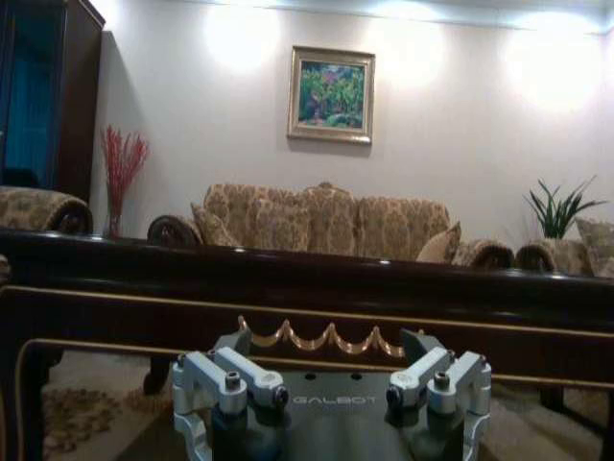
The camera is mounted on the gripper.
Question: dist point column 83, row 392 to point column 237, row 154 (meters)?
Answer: 1.895 meters

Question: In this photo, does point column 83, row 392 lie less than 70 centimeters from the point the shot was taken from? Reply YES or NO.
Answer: NO

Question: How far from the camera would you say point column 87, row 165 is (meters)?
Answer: 2.803 meters

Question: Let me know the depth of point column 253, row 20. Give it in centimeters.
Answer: 296.0 centimeters

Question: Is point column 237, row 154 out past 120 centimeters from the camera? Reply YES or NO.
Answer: YES

